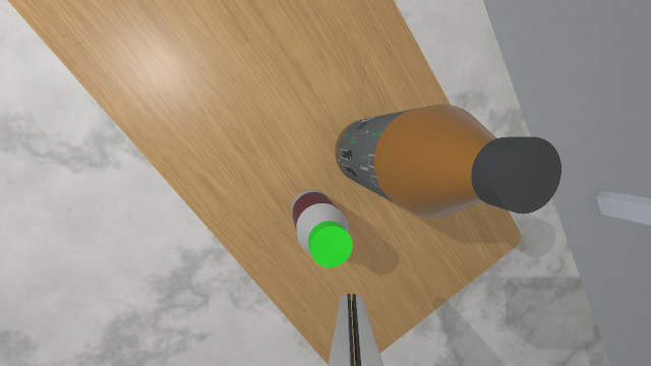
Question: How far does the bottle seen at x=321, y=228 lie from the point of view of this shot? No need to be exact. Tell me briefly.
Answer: About 195 mm.

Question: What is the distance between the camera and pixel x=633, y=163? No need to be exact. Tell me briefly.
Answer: About 1554 mm.

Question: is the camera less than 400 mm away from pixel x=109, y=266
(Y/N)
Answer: Y

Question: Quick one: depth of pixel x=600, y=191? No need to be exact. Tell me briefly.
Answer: That's 1544 mm.

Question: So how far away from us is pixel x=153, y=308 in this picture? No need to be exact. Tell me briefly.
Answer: The depth is 289 mm.

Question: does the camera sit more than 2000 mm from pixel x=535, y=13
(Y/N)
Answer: N

